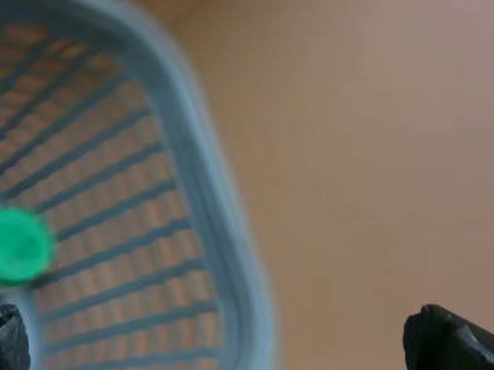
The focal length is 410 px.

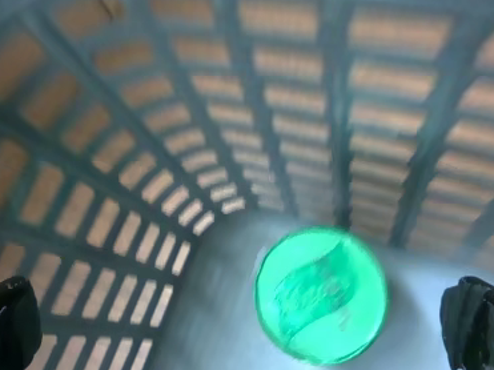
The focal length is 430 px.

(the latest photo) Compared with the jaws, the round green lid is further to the right in the image.
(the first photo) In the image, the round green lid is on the left.
